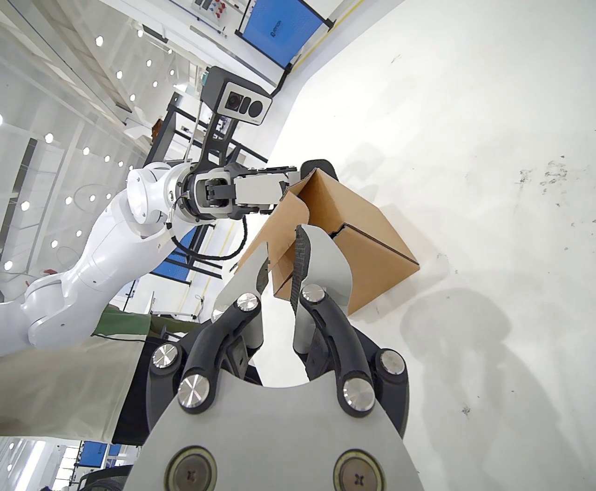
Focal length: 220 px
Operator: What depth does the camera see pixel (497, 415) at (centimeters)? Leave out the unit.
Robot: 9.8
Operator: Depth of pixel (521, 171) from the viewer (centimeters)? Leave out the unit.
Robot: 12.5
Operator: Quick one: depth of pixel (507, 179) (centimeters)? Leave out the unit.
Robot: 13.1
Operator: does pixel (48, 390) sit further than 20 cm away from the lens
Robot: Yes.
